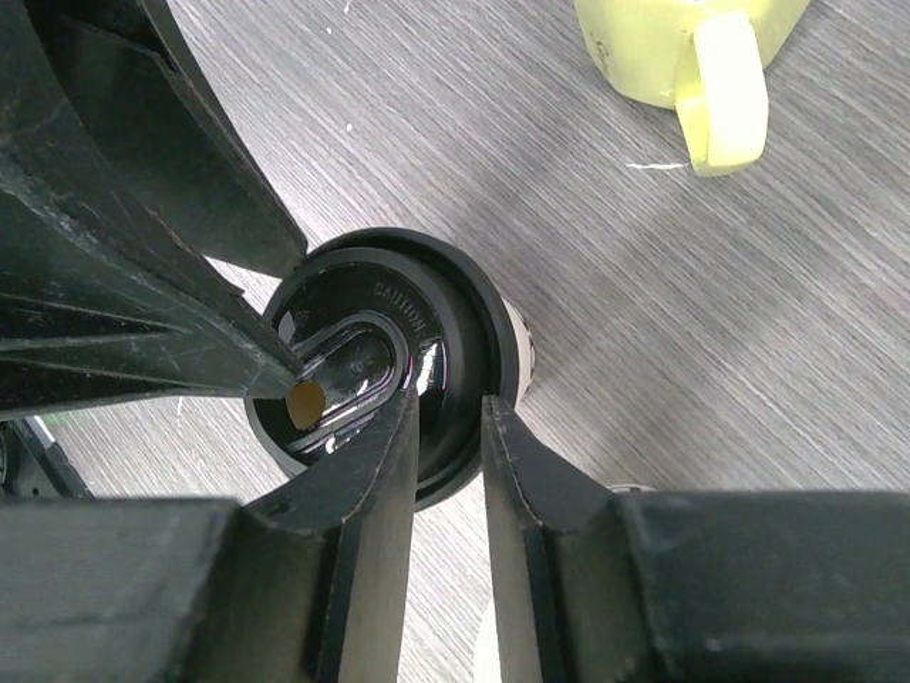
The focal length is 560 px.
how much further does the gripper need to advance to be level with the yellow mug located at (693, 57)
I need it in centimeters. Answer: 9.4 cm
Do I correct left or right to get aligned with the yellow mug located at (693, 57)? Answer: right
